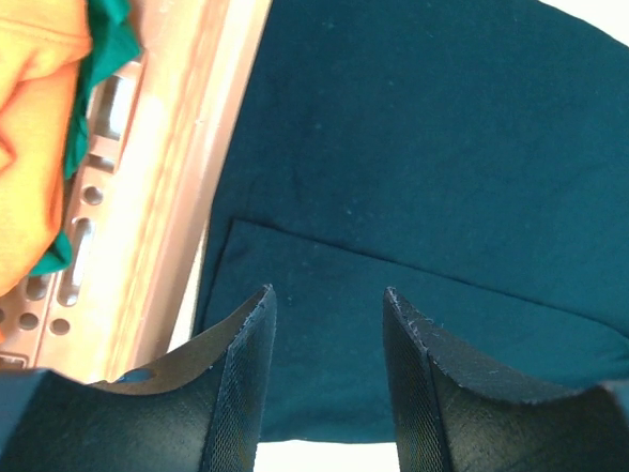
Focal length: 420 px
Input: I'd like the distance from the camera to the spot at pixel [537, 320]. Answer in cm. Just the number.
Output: 35.2
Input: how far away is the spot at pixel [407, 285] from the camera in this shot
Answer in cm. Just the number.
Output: 31.1
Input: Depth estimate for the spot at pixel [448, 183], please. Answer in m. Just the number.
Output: 0.301
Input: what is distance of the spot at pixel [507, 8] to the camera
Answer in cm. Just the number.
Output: 28.1
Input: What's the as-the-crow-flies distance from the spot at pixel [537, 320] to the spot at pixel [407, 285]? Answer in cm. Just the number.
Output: 13.6
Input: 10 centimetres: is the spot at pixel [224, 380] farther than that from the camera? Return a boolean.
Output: False
